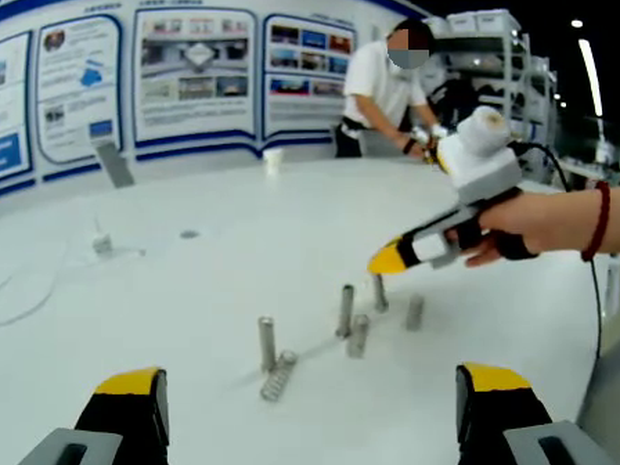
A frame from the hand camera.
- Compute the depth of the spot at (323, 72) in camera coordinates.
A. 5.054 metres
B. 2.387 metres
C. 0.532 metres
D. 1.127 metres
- B. 2.387 metres
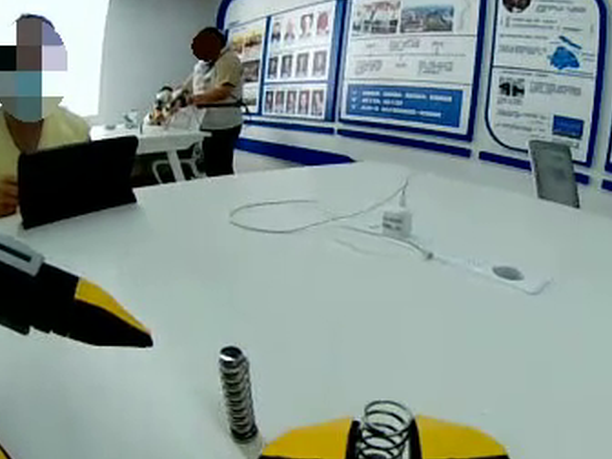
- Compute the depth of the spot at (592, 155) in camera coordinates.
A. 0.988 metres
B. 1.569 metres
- B. 1.569 metres
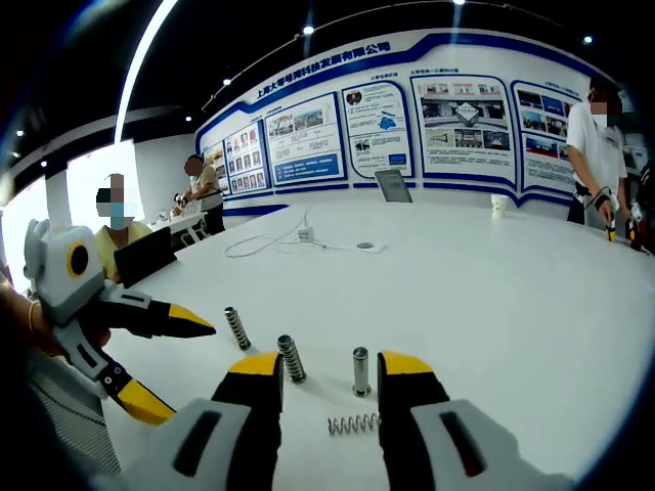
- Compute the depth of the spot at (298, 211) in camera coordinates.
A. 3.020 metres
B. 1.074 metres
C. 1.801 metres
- B. 1.074 metres
